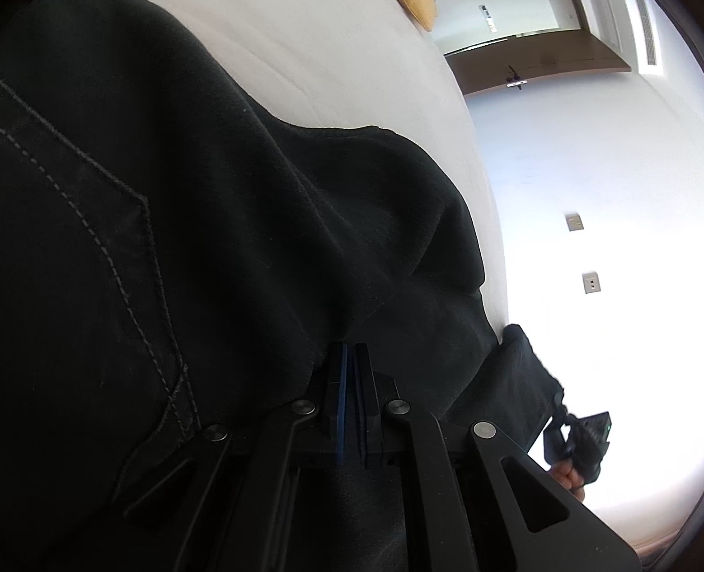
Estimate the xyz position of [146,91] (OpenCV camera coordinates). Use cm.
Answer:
(-7.5, -7.2, 6.3)

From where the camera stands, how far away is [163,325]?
75mm

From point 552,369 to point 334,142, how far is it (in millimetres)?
1325

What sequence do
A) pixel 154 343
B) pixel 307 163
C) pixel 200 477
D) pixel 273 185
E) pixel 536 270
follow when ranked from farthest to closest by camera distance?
pixel 536 270 → pixel 307 163 → pixel 273 185 → pixel 154 343 → pixel 200 477

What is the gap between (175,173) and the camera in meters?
0.076

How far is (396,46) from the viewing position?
1.060 feet

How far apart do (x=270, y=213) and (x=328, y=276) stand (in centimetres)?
3.5

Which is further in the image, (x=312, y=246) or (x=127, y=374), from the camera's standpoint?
(x=312, y=246)

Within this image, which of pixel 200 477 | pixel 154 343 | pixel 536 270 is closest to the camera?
pixel 200 477

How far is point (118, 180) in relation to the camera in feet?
0.209

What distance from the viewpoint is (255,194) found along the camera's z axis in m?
0.095

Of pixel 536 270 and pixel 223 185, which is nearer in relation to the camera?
pixel 223 185

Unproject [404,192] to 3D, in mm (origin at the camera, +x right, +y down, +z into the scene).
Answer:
(29, -52, 148)

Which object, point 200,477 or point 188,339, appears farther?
point 188,339

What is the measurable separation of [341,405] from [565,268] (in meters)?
1.420

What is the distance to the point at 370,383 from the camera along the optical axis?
9.3 cm

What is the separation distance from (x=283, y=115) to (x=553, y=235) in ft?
4.799

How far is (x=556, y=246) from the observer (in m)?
1.115

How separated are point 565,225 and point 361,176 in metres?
1.459

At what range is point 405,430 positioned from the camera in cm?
7.0

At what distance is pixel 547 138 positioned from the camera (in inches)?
49.41

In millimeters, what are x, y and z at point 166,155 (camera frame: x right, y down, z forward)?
(-64, -45, 73)

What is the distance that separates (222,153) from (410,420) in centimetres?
10.6
